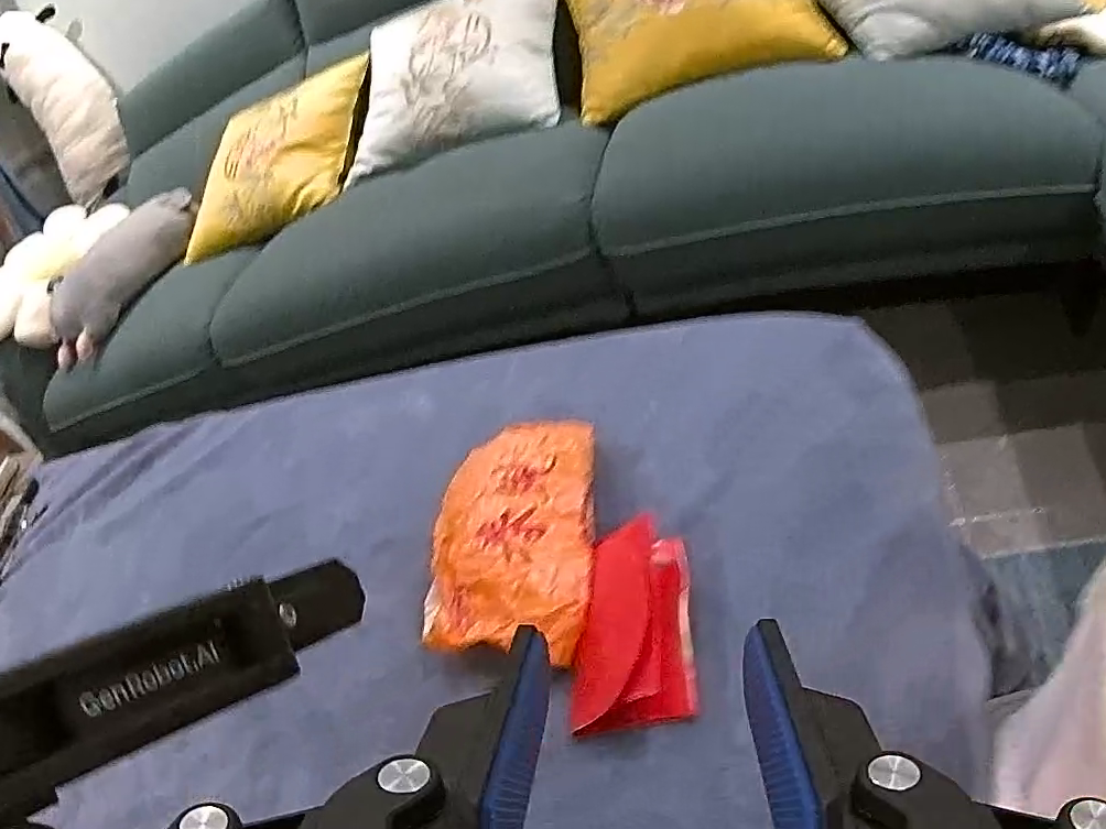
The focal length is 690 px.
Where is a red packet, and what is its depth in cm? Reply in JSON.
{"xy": [636, 643], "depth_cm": 26.4}
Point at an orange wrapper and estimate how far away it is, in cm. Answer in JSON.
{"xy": [519, 532], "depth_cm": 31.8}
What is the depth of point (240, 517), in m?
0.440
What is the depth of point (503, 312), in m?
0.935
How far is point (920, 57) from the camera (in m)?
0.836
